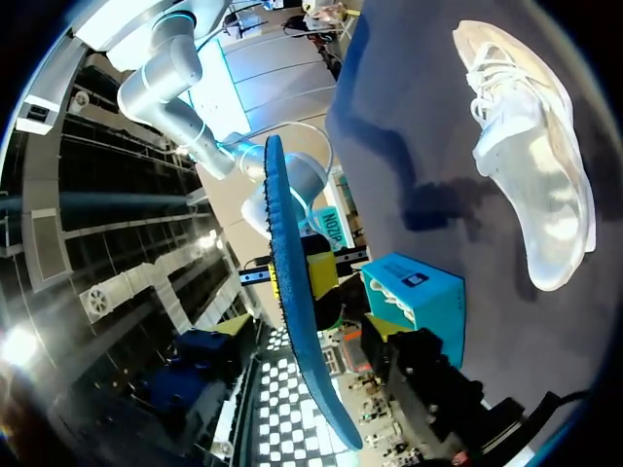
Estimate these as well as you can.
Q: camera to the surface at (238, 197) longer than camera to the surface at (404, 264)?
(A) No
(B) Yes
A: B
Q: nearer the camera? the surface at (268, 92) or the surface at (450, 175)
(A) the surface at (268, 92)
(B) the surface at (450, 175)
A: B
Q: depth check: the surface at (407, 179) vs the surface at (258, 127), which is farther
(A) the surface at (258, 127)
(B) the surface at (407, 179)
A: A
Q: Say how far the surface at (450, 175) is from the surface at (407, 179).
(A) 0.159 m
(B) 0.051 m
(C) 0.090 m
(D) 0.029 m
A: A
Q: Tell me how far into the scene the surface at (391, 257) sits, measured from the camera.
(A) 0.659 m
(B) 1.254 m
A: A
